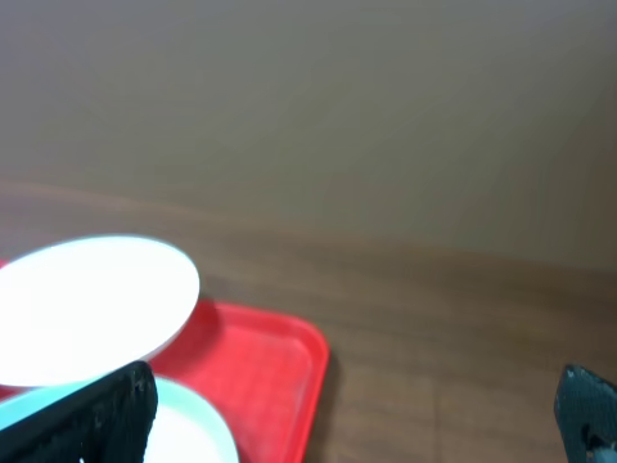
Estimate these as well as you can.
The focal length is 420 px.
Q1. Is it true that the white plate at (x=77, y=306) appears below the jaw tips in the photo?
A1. no

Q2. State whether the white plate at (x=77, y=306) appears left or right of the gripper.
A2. left

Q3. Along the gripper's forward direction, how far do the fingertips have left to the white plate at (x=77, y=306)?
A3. 249 millimetres

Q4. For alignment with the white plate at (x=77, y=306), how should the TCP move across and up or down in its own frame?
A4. left by 263 millimetres, down by 155 millimetres

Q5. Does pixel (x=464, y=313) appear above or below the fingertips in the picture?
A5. above

